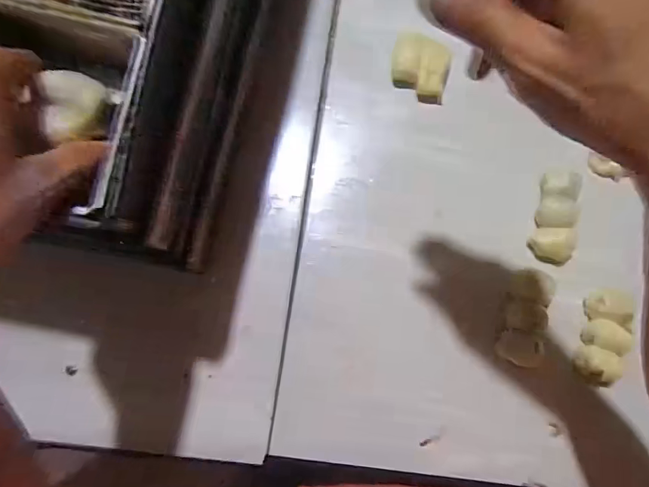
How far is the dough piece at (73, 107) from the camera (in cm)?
25.5
